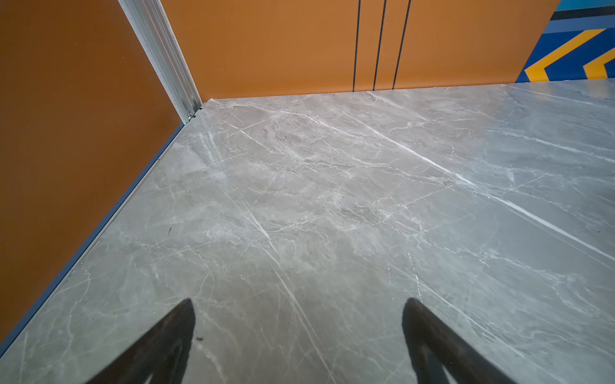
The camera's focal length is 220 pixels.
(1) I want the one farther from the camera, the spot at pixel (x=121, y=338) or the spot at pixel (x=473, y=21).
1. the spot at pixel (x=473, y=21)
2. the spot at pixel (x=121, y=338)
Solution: 1.
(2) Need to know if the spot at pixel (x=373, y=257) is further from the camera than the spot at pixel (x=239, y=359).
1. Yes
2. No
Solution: 1.
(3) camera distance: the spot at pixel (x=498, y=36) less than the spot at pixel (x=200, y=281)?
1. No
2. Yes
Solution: 1.
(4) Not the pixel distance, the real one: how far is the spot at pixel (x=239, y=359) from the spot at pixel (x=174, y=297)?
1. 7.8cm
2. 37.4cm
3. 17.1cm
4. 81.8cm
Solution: 1.
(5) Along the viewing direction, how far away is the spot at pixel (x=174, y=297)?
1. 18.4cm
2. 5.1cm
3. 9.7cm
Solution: 1.
